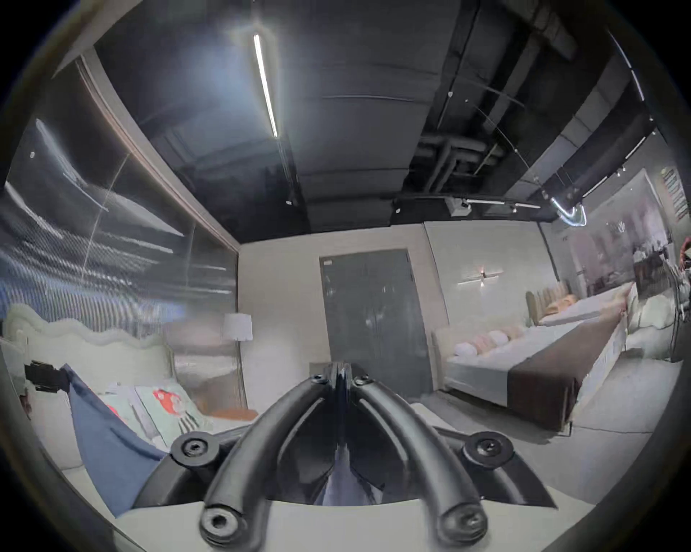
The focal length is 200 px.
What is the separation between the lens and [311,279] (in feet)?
10.147

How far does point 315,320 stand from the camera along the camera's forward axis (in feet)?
9.555

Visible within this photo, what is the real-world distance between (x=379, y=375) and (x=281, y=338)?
5.011ft

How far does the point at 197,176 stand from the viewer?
2.418m

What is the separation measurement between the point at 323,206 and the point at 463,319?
278.8 centimetres

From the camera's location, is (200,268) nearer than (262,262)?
Yes

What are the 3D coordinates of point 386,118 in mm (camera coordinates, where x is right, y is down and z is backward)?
(364, -1407, -1438)

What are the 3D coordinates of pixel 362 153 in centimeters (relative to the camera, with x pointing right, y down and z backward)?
(17.7, -127.4, -185.1)

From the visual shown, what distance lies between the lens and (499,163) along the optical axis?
2.722m

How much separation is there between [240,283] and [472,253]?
4.046 metres

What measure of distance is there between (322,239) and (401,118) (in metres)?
2.212

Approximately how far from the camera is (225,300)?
2.614 meters

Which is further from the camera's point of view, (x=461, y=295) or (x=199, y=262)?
(x=461, y=295)

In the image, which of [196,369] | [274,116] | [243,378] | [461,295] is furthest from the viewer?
[461,295]

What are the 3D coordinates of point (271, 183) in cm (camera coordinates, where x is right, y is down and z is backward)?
(-130.2, -165.1, -322.6)

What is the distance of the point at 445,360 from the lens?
2530 mm

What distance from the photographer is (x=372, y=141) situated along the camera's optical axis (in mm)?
1704

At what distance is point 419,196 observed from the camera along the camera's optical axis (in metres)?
2.626

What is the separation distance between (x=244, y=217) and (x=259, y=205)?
361mm

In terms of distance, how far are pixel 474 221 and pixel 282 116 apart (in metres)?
3.794

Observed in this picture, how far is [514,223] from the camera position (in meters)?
3.532

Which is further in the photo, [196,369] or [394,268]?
[394,268]

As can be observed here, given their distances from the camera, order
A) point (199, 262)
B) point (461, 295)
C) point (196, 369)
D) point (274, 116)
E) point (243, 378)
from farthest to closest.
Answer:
point (461, 295), point (243, 378), point (199, 262), point (196, 369), point (274, 116)
